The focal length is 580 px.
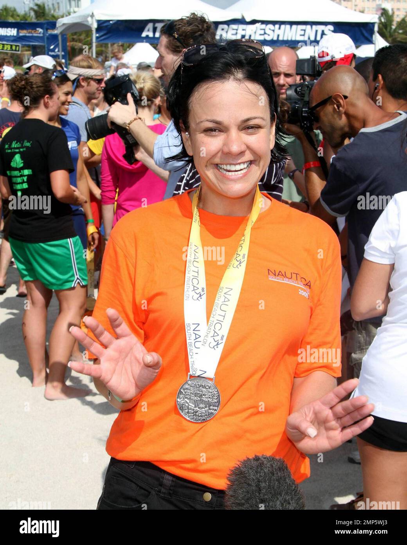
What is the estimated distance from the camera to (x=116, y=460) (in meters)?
1.72

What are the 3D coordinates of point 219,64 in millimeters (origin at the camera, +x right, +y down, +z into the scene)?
(48, -624, 1733)

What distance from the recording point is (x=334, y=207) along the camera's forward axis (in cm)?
301

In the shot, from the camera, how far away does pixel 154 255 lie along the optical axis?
1718 mm

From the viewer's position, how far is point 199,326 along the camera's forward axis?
165 cm

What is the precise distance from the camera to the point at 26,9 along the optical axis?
2527 inches

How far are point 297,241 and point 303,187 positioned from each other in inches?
105

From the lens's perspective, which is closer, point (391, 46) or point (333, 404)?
point (333, 404)

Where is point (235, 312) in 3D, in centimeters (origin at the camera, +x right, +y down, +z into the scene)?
(9, 11, 166)

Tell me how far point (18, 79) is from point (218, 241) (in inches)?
133

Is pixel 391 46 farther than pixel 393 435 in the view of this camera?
Yes

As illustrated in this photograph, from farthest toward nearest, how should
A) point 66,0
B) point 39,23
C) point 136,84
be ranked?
point 66,0 → point 39,23 → point 136,84

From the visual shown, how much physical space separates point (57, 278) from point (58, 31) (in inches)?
436

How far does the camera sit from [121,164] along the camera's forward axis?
15.7ft

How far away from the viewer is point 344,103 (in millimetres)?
3162

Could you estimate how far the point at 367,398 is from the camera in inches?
58.3

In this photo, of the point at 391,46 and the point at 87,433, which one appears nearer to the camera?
the point at 391,46

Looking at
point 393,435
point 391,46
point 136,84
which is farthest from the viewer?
point 136,84

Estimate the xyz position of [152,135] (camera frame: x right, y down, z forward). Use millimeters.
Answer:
(-316, -839, 3545)

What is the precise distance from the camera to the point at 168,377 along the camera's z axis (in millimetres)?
1679

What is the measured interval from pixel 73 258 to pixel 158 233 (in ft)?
10.0

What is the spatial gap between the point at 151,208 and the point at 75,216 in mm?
3281

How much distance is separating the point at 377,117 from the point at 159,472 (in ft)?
7.31
